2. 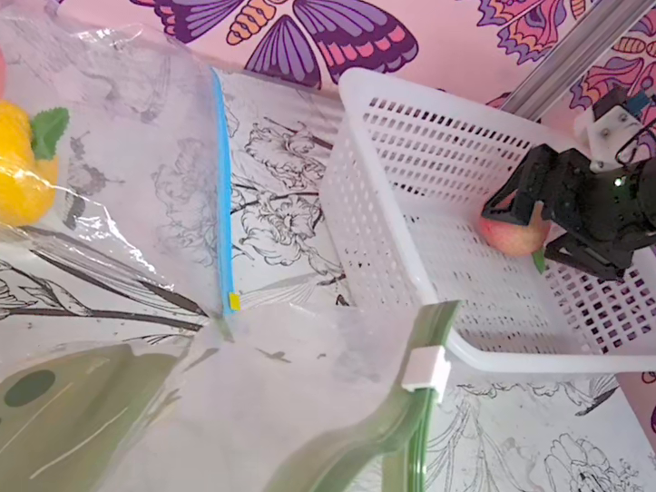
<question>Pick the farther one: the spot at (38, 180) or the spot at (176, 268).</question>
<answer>The spot at (176, 268) is further.</answer>
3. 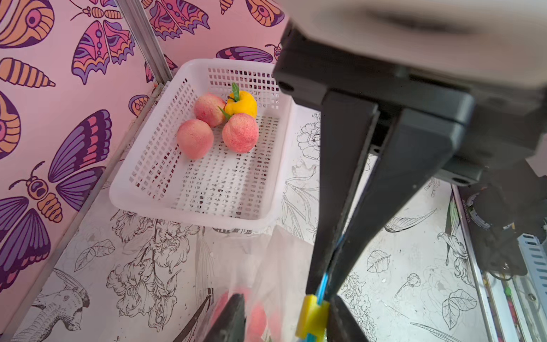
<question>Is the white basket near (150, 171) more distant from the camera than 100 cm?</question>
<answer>no</answer>
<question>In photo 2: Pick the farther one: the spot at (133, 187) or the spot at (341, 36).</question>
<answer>The spot at (341, 36) is deeper.</answer>
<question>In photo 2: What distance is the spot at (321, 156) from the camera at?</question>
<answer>The spot at (321, 156) sits about 63.4 cm away.</answer>
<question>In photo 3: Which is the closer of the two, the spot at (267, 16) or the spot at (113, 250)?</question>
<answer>The spot at (113, 250).</answer>
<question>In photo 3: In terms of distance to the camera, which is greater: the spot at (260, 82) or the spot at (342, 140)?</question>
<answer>The spot at (260, 82) sits farther back.</answer>
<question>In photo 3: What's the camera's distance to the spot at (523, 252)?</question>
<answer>38.8 cm or so.</answer>
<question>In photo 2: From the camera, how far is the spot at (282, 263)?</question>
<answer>51.3 cm, roughly.</answer>
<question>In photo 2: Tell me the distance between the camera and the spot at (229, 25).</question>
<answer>Somewhere near 63.5 cm.</answer>
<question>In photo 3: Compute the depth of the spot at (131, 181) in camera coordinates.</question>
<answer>40.1 cm from the camera.</answer>
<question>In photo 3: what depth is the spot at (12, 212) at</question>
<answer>39.3 cm, roughly.</answer>
